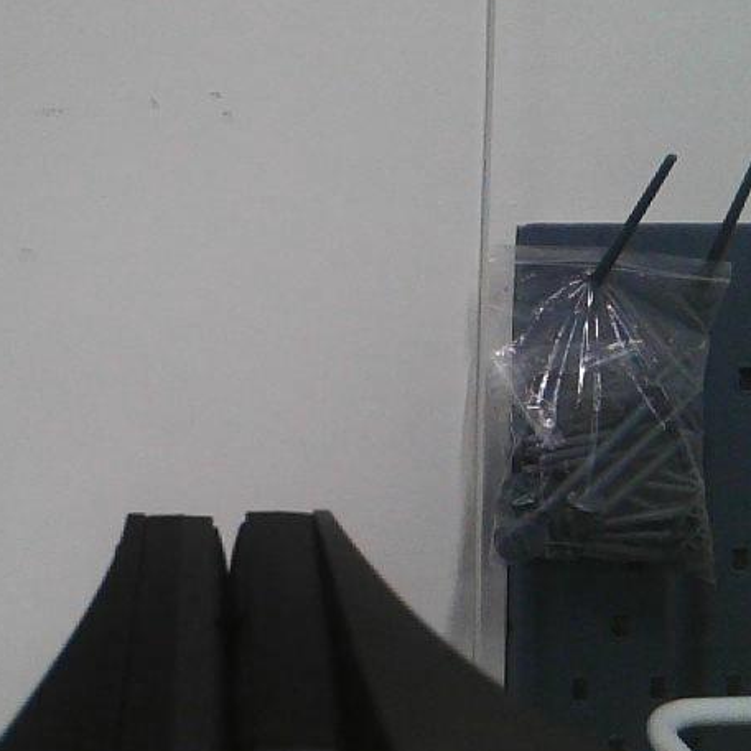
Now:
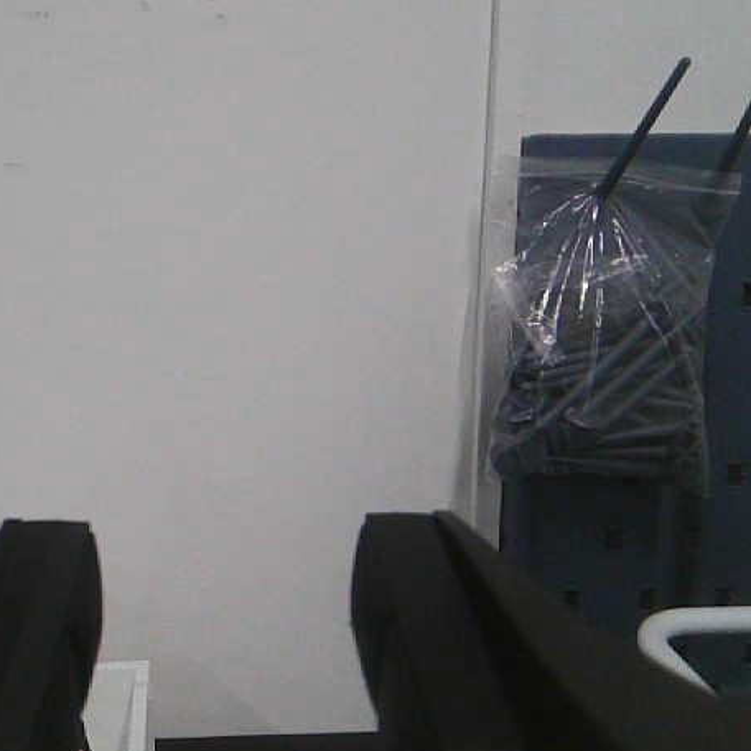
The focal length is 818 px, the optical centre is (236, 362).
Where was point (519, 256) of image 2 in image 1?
[517, 340]
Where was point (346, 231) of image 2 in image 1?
[347, 315]
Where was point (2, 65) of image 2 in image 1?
[17, 157]
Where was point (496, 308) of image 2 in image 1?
[496, 391]
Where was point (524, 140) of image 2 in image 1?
[519, 229]
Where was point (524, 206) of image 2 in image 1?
[520, 292]
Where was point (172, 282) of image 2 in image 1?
[177, 363]
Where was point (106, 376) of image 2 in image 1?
[110, 455]
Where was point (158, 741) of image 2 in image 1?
out of view
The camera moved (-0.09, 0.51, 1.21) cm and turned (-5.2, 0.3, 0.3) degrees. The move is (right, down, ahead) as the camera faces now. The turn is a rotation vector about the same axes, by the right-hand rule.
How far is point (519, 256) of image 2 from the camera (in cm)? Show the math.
Same point in image 1: (517, 340)
Lens distortion: small
Without the rotation = (517, 340) rotated by (5.2, -0.3, -0.3) degrees = (514, 264)
Shift in y = 264 - 256 = 8 px, too small to triangulate
Estimated depth ≈ 68.8 cm
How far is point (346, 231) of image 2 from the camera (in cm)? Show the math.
Same point in image 1: (347, 315)
Lens distortion: small
Without the rotation = (347, 315) rotated by (5.2, -0.3, -0.3) degrees = (343, 239)
Shift in y = 239 - 231 = 8 px, too small to triangulate
Estimated depth ≈ 71.6 cm
